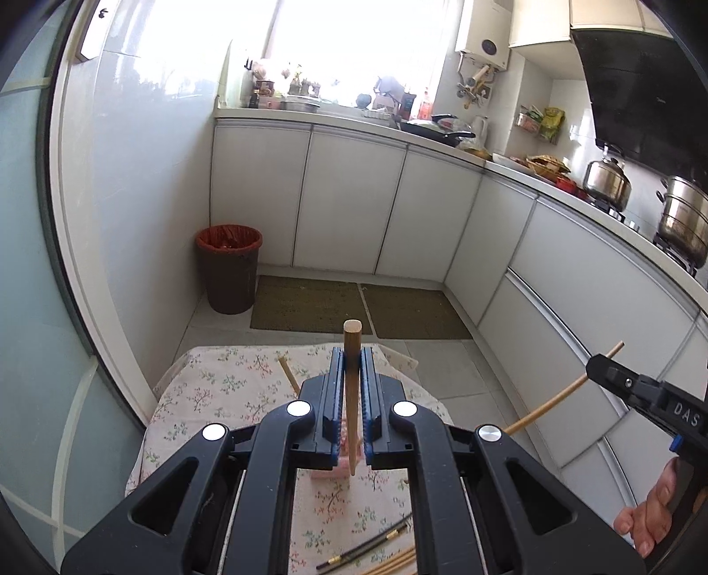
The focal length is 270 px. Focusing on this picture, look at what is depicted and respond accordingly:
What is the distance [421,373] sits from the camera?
973 millimetres

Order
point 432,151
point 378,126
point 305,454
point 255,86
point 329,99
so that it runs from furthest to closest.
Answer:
point 329,99, point 255,86, point 432,151, point 378,126, point 305,454

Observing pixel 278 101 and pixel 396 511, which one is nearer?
pixel 396 511

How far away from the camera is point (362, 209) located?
1.147 m

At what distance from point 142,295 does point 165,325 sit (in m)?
0.190

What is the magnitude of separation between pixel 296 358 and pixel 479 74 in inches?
72.35

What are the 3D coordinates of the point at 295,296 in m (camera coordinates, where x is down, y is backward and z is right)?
(0.029, -1.212, -0.266)

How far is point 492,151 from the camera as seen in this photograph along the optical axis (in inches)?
53.81

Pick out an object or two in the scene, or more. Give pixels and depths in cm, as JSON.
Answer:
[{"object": "floral tablecloth", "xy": [213, 389], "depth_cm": 46.4}, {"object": "red liner", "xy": [229, 237], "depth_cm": 103.6}, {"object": "brown wooden chopstick", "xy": [352, 350], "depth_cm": 11.2}]

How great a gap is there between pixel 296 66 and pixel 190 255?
4.064ft

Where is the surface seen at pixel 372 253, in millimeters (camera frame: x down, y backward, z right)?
(-170, -1285, 87)

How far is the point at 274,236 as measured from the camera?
116.0cm

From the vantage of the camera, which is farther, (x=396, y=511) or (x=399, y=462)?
(x=396, y=511)

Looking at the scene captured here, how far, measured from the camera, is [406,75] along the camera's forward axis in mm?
1310

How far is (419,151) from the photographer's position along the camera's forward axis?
1.029 meters

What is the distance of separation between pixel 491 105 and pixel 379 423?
6.460 ft

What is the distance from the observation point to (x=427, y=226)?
1.239 meters

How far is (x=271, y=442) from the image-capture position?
6.1 centimetres
